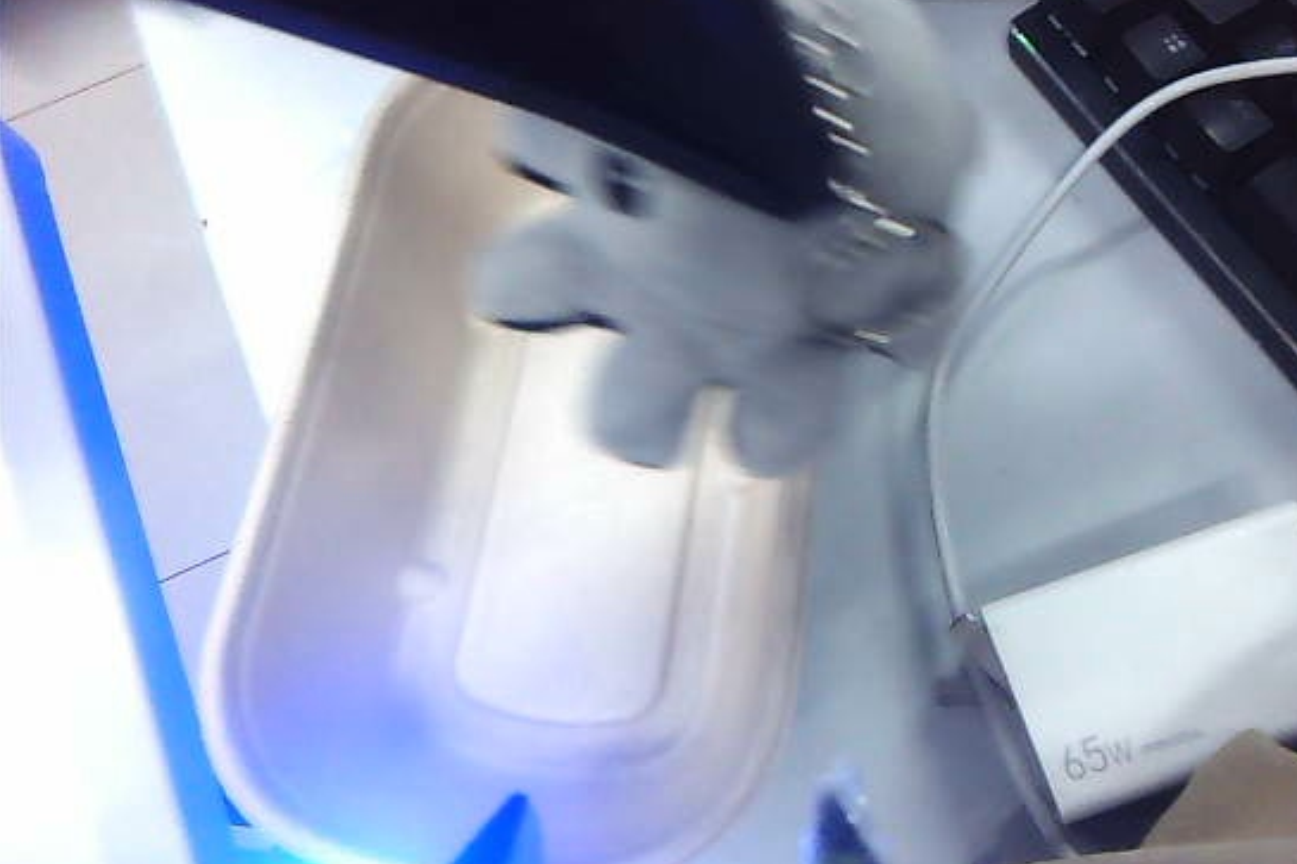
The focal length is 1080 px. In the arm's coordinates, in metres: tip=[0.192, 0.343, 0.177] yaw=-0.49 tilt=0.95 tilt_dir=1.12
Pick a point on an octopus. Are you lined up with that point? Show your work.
Octopus: pixel (712, 270)
Where the gripper would land if it went straight down: (774, 827)
Offset right in the image ≈ -0.003 m
Offset up in the image ≈ 0.070 m
Image right, in the arm's axes = (cos(yaw), sin(yaw)) = (cos(-0.49), sin(-0.49)) = (0.882, -0.471)
Image up, in the arm's axes = (-sin(yaw), cos(yaw)) = (0.471, 0.882)
Move = offset right × image right + offset up × image up = -0.003 × (0.882, -0.471) + 0.070 × (0.471, 0.882) = (0.030, 0.063) m
Target = tip + move = (0.192, 0.343) + (0.030, 0.063) = (0.222, 0.406) m
Length of the move = √(0.030² + 0.063²) = 0.070 m
Lined up (within 0.02 m)? 0.070 ≥ 0.02, so no
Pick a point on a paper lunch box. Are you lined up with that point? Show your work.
Paper lunch box: pixel (267, 600)
Where the gripper would land if it went straight down: (774, 827)
Offset right in the image ≈ -0.100 m
Offset up in the image ≈ 0.039 m
Image right, in the arm's axes = (cos(yaw), sin(yaw)) = (cos(-0.49), sin(-0.49)) = (0.882, -0.471)
Image up, in the arm's axes = (-sin(yaw), cos(yaw)) = (0.471, 0.882)
Move = offset right × image right + offset up × image up = -0.100 × (0.882, -0.471) + 0.039 × (0.471, 0.882) = (-0.070, 0.081) m
Target = tip + move = (0.192, 0.343) + (-0.070, 0.081) = (0.122, 0.424) m
Length of the move = √((-0.070)² + 0.081²) = 0.107 m
Lined up (within 0.02 m)? 0.107 ≥ 0.02, so no
